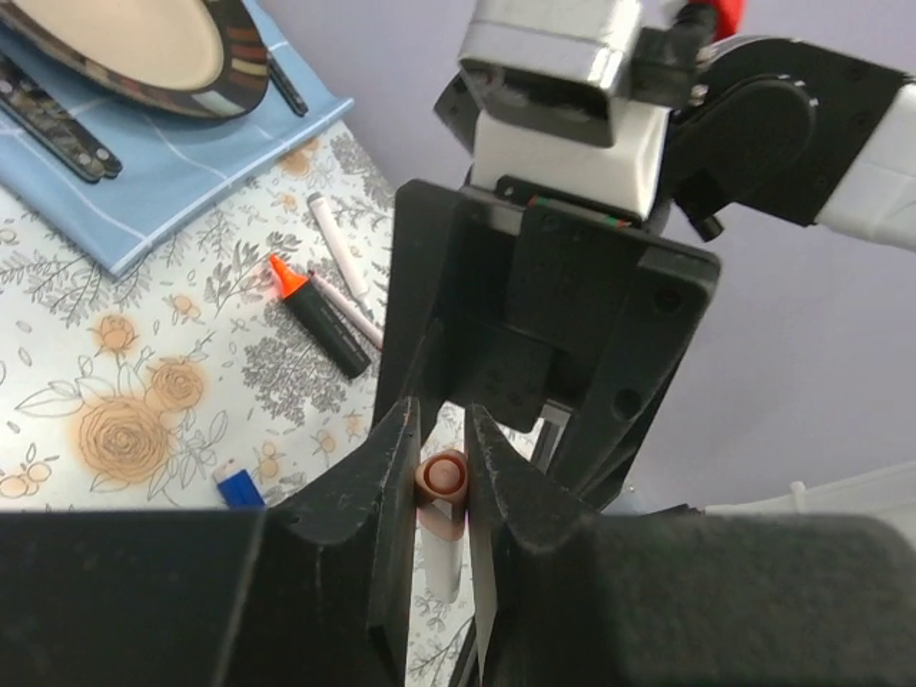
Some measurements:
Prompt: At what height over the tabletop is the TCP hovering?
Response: 182 mm.

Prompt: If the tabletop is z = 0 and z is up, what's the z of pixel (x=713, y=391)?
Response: 140 mm.

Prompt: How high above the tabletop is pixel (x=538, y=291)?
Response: 202 mm.

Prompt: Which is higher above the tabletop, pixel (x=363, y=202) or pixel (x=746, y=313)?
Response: Pixel (x=746, y=313).

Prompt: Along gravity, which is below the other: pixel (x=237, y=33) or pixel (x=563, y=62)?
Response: Pixel (x=237, y=33).

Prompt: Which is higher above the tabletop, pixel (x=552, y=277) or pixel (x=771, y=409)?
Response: Pixel (x=552, y=277).

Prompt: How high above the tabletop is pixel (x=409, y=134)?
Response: 30 mm.

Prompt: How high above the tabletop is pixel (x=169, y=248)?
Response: 0 mm.

